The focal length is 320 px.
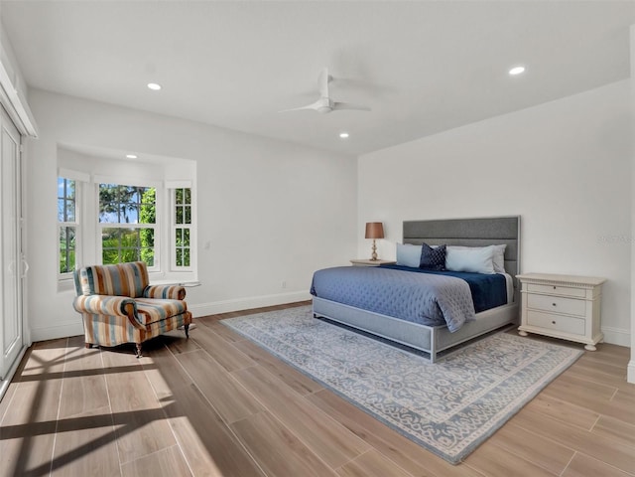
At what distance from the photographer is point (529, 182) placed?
397 centimetres

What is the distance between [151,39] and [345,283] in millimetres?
2978

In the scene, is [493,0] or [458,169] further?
[458,169]

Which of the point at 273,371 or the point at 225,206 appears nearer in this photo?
the point at 273,371

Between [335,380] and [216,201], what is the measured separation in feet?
10.3

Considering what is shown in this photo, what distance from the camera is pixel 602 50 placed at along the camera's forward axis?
2.72 meters

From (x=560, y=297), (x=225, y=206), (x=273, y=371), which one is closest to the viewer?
(x=273, y=371)

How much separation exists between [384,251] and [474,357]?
3.11m

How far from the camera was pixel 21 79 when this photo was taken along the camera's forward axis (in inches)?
120

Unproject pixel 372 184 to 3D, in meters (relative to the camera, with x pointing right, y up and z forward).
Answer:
(1.07, 1.05, 6.14)

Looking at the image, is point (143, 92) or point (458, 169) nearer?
point (143, 92)

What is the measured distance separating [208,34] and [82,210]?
3.08 metres

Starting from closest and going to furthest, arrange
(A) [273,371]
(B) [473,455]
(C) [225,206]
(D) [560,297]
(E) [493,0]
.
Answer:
1. (B) [473,455]
2. (E) [493,0]
3. (A) [273,371]
4. (D) [560,297]
5. (C) [225,206]

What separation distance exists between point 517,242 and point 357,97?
107 inches

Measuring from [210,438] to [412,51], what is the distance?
3241 mm

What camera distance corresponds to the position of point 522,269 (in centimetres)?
404

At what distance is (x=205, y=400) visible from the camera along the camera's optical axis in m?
2.23

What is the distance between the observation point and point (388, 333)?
3.23 m

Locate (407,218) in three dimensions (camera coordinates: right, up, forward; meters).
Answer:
(1.56, 0.35, 5.50)

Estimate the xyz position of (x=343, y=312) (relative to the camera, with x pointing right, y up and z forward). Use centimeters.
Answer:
(31, -88, 378)

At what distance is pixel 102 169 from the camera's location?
174 inches

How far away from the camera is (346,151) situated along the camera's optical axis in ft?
19.9

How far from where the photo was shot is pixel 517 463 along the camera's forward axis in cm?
161
